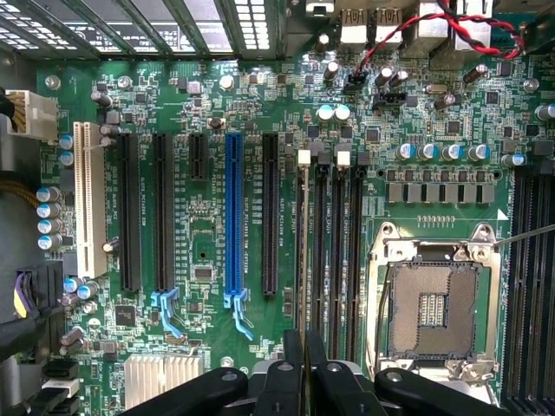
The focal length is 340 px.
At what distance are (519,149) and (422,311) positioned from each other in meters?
0.109

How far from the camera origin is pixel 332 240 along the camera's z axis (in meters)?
0.199

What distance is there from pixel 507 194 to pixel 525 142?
3.1 cm

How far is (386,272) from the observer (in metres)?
0.200

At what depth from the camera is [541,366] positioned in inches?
7.90

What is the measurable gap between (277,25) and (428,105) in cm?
9.8

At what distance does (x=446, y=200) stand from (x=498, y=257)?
0.048 metres

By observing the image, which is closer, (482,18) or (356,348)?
(482,18)

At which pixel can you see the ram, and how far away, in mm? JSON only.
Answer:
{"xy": [302, 252], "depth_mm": 199}

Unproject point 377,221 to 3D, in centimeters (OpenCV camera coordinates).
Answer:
(5.9, 0.5, 19.9)

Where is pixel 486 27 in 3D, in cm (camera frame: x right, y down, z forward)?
(10.0, -8.8, 16.1)

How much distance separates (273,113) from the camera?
196 millimetres

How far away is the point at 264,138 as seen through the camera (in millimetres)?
190

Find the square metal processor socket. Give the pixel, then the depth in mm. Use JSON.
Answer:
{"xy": [434, 311], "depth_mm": 201}

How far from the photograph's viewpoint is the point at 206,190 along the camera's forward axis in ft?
0.657

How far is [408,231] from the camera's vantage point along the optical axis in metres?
0.199

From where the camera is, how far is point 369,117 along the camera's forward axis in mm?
195

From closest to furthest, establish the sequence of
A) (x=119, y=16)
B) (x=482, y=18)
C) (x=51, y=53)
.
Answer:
(x=482, y=18) → (x=119, y=16) → (x=51, y=53)

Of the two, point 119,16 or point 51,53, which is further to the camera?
point 51,53
